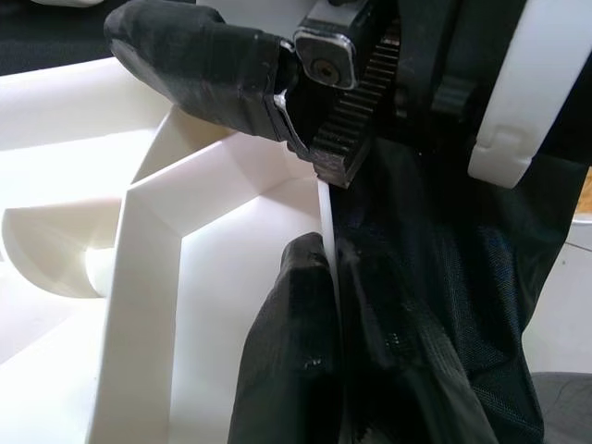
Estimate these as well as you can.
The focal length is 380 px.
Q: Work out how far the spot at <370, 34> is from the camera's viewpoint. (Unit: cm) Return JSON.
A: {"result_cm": 7.0}
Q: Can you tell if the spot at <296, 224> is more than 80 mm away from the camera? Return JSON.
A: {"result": true}
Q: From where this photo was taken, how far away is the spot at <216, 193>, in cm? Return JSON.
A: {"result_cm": 13.5}
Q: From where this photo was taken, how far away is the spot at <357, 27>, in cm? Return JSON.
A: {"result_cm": 6.7}
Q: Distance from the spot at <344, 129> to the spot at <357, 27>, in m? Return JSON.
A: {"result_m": 0.024}
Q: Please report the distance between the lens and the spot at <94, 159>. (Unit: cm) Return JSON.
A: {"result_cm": 17.1}
